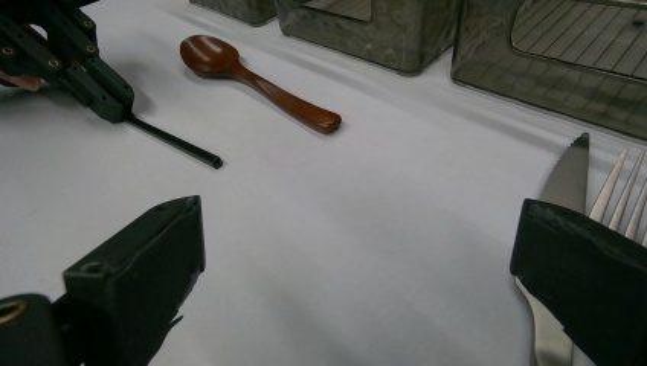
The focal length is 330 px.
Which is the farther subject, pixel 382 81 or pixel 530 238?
pixel 382 81

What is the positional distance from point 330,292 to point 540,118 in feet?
0.508

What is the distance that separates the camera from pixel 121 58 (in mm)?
328

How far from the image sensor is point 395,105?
214 millimetres

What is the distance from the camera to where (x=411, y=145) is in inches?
7.39

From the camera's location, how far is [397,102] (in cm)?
21.5

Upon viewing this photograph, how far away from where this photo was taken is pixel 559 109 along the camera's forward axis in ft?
0.606

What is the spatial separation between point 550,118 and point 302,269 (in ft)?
0.531

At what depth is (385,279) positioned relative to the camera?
138 millimetres

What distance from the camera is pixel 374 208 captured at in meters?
0.163

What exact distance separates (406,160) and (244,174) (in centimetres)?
9.2

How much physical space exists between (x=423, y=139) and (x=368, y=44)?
0.094 meters

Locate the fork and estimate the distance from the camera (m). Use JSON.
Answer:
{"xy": [623, 195], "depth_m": 0.146}

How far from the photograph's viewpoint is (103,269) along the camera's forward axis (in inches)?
2.10

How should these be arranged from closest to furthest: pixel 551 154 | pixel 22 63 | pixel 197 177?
pixel 551 154, pixel 197 177, pixel 22 63

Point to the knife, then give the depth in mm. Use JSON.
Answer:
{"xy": [568, 179], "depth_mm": 153}

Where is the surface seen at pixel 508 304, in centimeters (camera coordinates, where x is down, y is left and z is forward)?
(4.6, -7.0, 12.5)

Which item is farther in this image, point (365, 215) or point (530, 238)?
point (365, 215)

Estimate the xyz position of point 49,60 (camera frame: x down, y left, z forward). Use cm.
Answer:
(-8.2, 18.3, 22.1)
